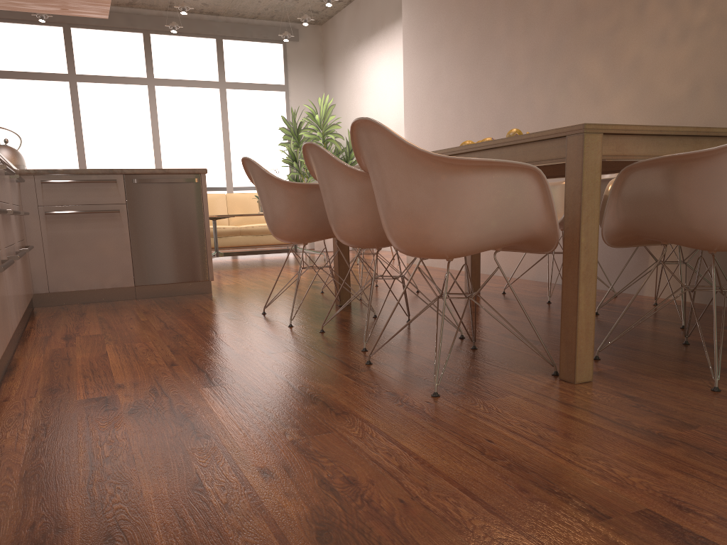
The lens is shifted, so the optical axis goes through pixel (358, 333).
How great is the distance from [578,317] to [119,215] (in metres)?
3.38

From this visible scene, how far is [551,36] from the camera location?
4.33 meters

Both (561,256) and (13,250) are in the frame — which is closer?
(13,250)

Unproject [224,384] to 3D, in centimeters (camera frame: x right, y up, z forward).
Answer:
(-47, -18, 217)

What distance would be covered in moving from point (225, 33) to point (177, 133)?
1626mm

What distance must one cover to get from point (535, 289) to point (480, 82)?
1.93m

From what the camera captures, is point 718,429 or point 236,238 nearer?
point 718,429

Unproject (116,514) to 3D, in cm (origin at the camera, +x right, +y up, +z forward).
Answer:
(-48, -36, 125)

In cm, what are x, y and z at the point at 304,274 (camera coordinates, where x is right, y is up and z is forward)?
(-51, 55, 581)

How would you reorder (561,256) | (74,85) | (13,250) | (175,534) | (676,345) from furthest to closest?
(74,85)
(561,256)
(13,250)
(676,345)
(175,534)

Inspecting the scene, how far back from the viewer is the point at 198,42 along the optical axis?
907 cm

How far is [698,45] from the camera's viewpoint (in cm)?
335

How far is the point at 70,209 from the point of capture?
4.17 m

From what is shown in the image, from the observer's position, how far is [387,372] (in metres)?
2.25

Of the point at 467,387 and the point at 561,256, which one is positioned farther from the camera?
the point at 561,256

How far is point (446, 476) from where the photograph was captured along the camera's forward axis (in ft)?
4.51

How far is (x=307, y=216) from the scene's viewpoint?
316cm

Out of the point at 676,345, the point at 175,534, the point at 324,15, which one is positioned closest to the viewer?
the point at 175,534

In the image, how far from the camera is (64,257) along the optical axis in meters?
4.21

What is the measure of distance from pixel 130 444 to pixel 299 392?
1.91 ft

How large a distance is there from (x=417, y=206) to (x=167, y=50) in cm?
840

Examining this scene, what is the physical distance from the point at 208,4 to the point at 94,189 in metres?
5.67

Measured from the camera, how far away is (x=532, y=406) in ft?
6.00
